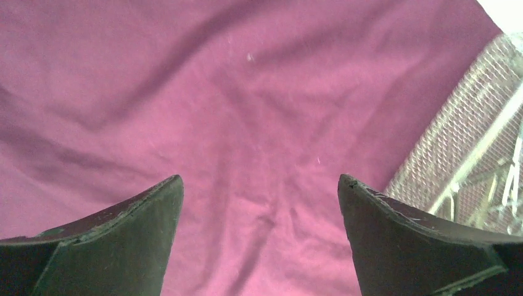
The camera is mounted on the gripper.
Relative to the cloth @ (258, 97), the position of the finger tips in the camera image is lower.
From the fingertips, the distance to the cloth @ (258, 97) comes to 4.3 inches.
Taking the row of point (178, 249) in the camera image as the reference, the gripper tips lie above it.
